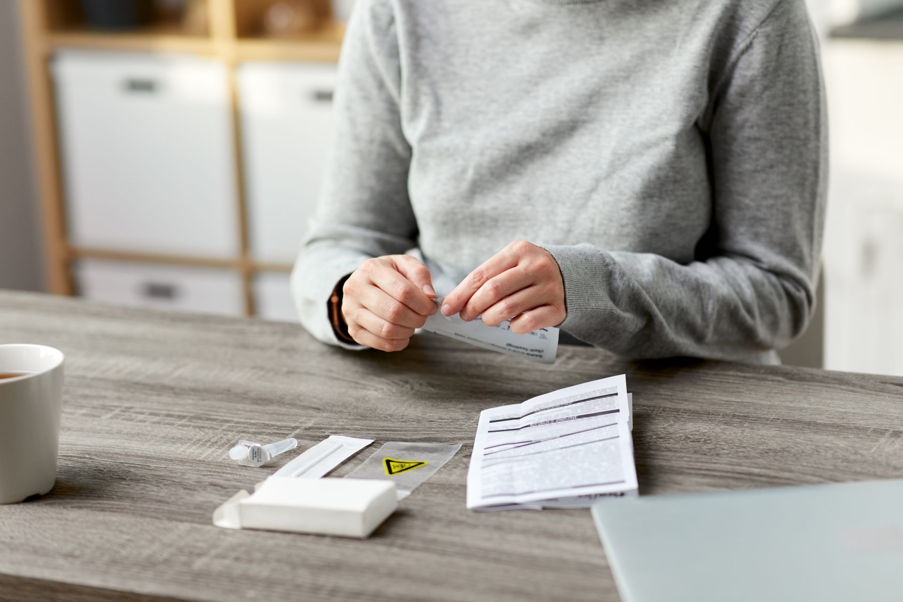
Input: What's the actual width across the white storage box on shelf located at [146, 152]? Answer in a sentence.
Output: Edge to edge, the white storage box on shelf located at [146, 152] spans 13.0 inches.
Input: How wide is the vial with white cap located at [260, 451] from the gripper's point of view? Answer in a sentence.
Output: To fit around the vial with white cap located at [260, 451], the fingers should spread 0.6 inches.
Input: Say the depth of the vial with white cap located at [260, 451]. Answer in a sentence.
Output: From the lens, the vial with white cap located at [260, 451] is about 39.5 inches away.
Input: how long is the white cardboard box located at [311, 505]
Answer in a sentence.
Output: Physically, the white cardboard box located at [311, 505] is about 4.6 inches in length.
